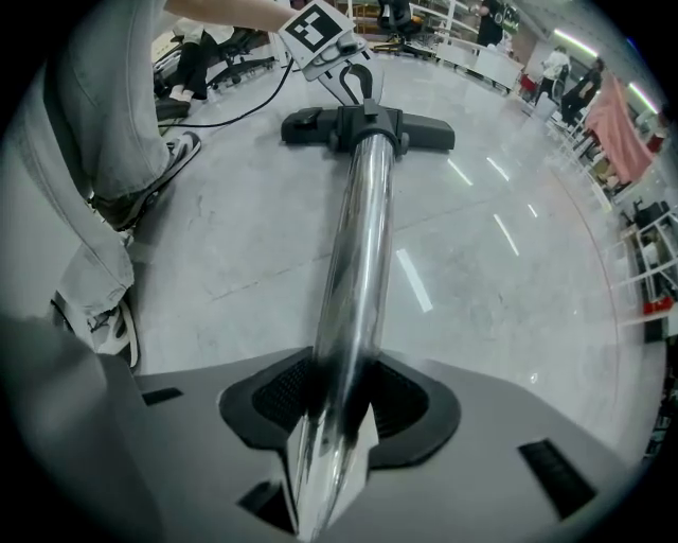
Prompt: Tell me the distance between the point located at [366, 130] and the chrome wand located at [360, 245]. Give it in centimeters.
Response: 13.0

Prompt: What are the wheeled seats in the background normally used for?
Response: They are normally used for sitting on, usually at a desk.

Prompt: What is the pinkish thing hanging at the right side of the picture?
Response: It looks like a piece of pink fabric or a garment.

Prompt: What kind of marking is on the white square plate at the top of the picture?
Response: A black-and-white square fiducial marker

